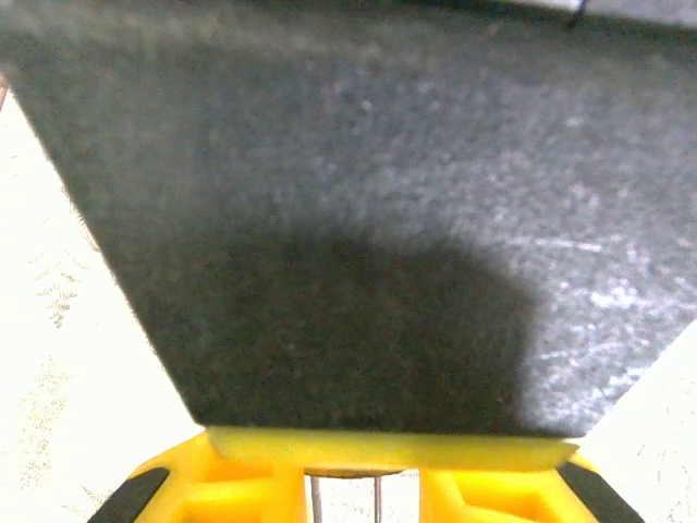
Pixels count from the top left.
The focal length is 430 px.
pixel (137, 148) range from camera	0.035 metres
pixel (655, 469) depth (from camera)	0.203 metres
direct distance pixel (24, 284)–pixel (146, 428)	0.211 metres
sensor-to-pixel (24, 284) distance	0.409 metres
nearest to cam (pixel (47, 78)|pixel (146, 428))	Pixel (47, 78)
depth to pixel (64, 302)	0.383 metres
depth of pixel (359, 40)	0.028 metres
